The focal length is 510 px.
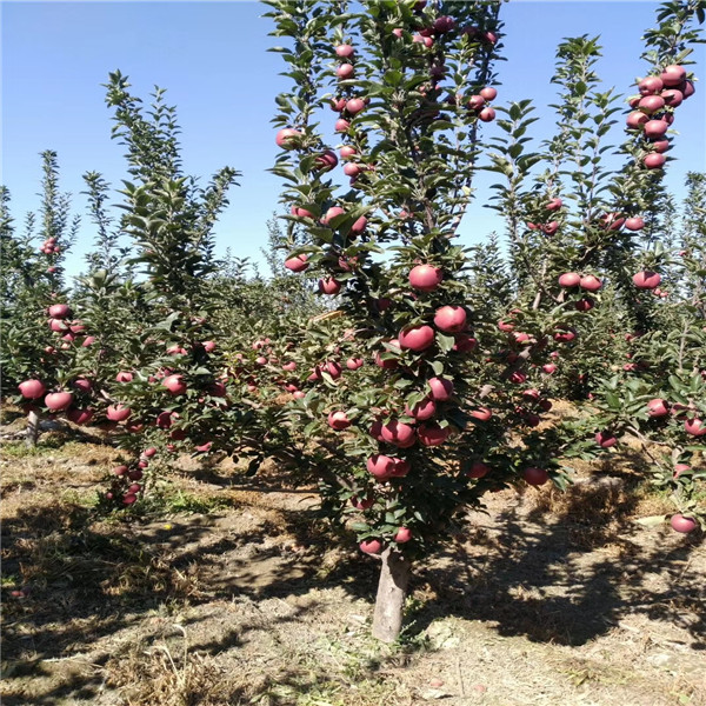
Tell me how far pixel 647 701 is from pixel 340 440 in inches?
231

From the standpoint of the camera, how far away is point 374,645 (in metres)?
4.68

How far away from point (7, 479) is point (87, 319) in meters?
5.93

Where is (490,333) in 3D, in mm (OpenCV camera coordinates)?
(1112, -157, 4156)

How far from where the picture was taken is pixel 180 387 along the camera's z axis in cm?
383

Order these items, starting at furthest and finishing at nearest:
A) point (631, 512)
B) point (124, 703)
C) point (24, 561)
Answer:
point (631, 512) > point (24, 561) > point (124, 703)

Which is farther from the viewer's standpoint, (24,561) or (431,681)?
(24,561)

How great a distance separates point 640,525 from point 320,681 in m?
6.05

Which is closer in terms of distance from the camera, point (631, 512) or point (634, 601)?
point (634, 601)

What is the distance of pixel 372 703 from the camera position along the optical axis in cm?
384

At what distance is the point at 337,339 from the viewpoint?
435 centimetres

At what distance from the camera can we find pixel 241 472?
9.55 m

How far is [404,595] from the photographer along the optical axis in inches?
191

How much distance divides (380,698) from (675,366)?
377 cm

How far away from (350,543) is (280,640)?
1.59 meters

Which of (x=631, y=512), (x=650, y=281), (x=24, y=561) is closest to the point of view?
(x=650, y=281)

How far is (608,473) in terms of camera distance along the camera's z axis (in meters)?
9.95

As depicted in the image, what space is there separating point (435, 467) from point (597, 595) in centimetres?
344

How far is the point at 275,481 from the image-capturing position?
30.7 ft

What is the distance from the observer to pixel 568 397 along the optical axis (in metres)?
13.0

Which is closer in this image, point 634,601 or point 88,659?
point 88,659

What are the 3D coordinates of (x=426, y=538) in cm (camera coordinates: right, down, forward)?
(66, 167, 461)

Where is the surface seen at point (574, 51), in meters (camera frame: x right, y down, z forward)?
(1.85, -2.52, 4.28)
